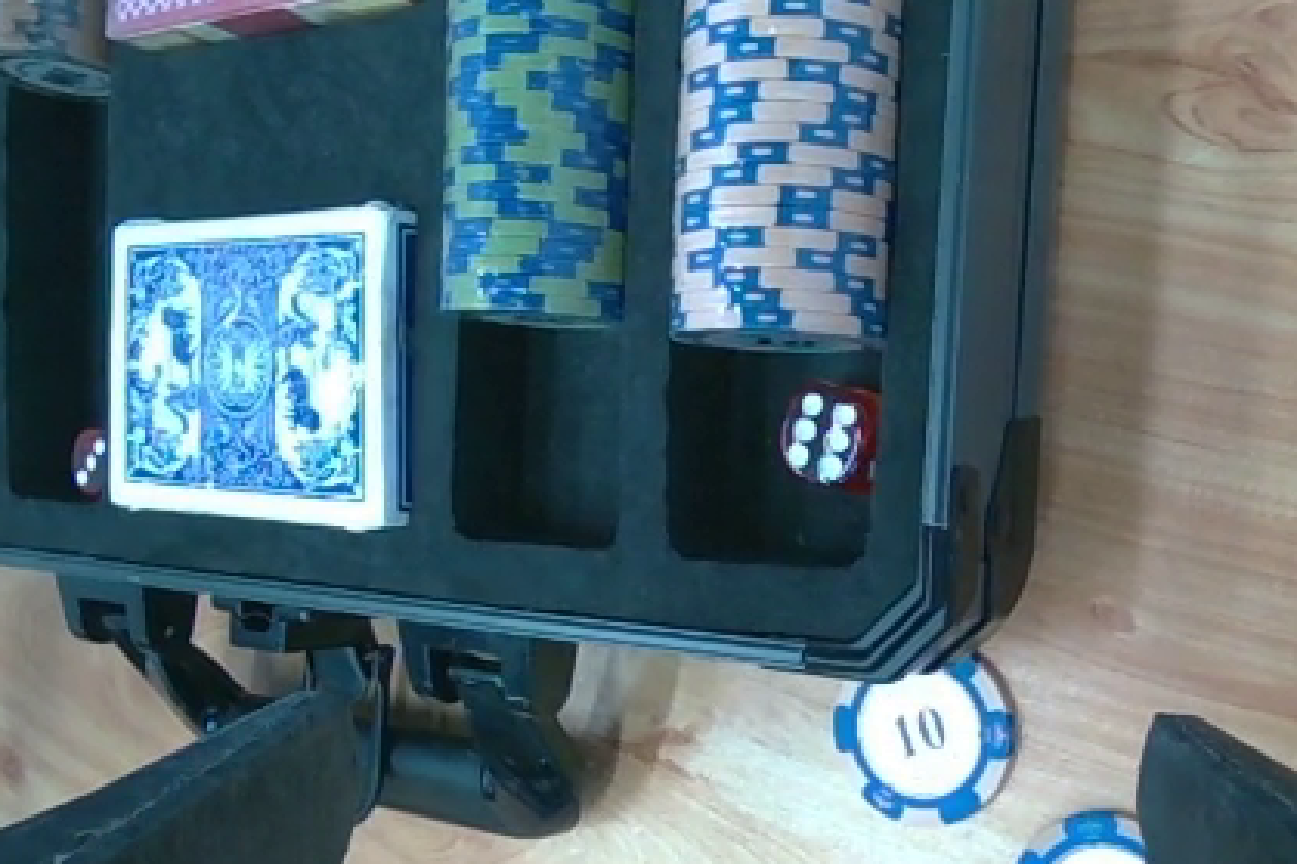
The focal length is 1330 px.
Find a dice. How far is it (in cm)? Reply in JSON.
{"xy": [831, 428], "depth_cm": 23.4}
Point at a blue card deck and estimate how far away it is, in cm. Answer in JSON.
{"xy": [255, 298], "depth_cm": 28.5}
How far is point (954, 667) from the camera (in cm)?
27.3
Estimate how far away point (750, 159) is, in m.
0.215
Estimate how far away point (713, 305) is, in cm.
21.9
